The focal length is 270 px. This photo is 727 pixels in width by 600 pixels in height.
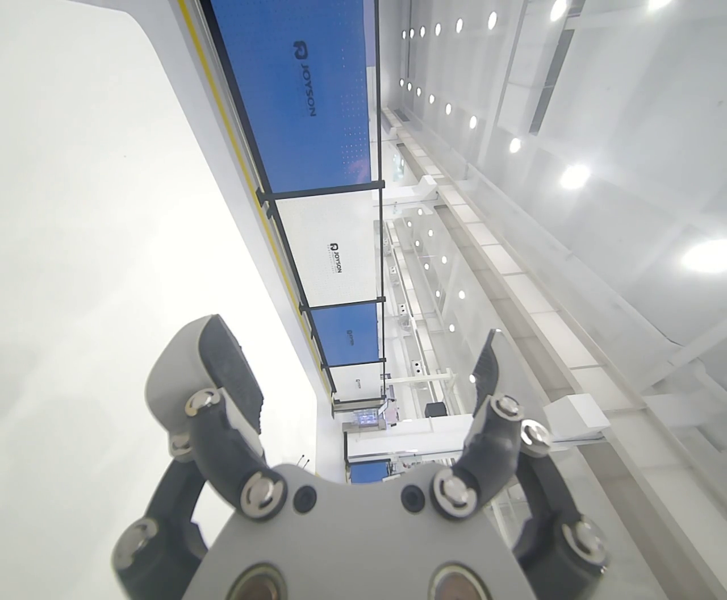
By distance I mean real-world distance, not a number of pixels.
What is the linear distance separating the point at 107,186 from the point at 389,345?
533.3 cm

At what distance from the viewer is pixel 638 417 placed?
8.053 feet

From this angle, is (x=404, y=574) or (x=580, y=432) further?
(x=580, y=432)

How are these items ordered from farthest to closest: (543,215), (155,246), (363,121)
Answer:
(543,215)
(363,121)
(155,246)

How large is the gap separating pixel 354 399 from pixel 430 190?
405.2 centimetres

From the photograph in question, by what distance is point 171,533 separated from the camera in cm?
6.5

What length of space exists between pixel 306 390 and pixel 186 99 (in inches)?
67.63

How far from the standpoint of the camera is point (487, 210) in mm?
4284

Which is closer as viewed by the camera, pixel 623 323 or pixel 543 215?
pixel 623 323

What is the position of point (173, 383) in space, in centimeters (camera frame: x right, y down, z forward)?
(-5.8, 2.1, 8.3)

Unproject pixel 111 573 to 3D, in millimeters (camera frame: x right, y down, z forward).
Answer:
(-189, 197, 183)

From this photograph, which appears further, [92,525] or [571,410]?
[571,410]

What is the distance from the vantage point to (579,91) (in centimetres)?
243.4

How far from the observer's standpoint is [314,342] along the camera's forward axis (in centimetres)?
330.8

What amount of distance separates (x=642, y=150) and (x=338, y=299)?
9.574 feet

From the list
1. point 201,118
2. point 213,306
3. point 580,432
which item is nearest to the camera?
point 213,306

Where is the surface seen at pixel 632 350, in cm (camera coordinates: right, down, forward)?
(271.0, 31.3, 246.1)

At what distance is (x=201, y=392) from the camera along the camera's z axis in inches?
3.19

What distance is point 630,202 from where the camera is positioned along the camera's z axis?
2211 millimetres

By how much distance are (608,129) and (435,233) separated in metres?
3.52

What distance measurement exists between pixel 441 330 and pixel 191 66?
5510 mm

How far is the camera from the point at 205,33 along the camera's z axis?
154.6cm

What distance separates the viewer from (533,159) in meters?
3.18
